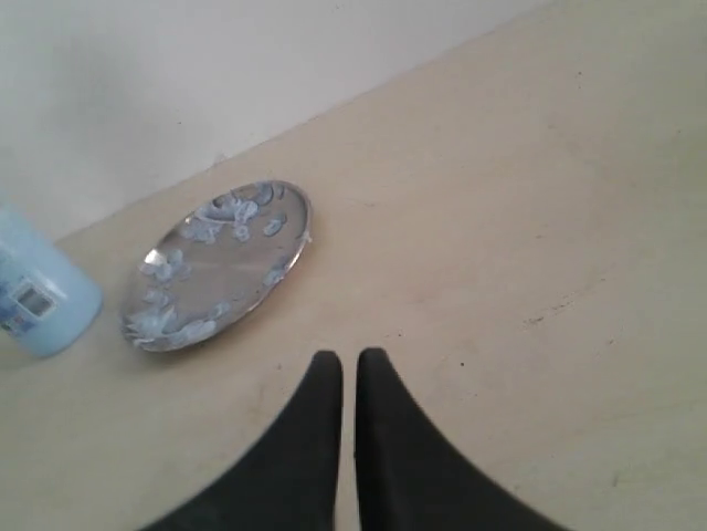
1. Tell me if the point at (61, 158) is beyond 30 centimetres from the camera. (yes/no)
Yes
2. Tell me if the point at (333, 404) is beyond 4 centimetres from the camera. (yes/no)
Yes
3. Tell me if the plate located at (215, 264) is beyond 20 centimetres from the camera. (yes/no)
Yes
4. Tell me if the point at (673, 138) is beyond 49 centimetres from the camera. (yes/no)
No
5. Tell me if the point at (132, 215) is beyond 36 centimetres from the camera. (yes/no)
Yes
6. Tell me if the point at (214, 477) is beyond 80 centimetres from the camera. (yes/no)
No
